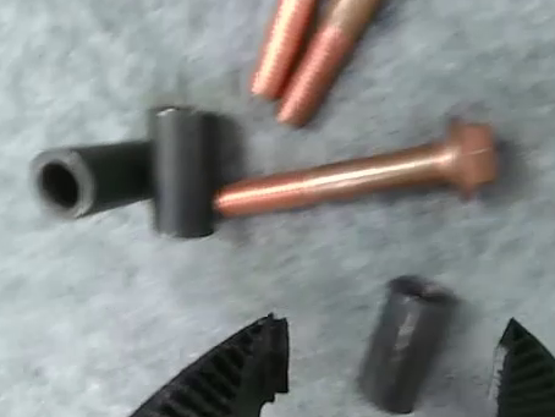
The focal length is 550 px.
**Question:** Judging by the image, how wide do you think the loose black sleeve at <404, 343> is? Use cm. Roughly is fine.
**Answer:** 2 cm

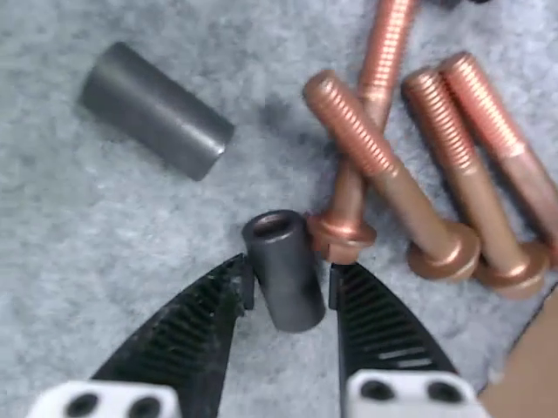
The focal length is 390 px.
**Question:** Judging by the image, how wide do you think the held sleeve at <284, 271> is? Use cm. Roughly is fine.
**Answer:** 2 cm

